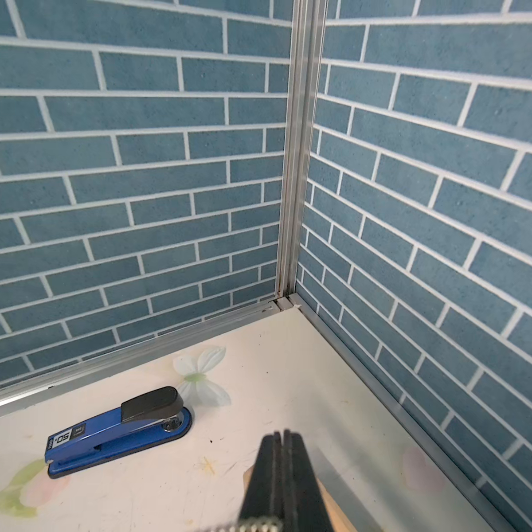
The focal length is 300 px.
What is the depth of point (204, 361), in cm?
47.7
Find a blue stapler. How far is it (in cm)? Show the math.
Location: (151, 420)
Opposite edges: (108, 411), (123, 455)
Span in the image = √((123 - 108)² + (455 - 411)²) = 46 px
Real span ≈ 5.5 cm
Depth = focal length × real span / span in the image = 300 × 5.5 / 46 = 35.9 cm
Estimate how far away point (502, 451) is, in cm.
33.9
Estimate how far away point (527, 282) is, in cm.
27.9
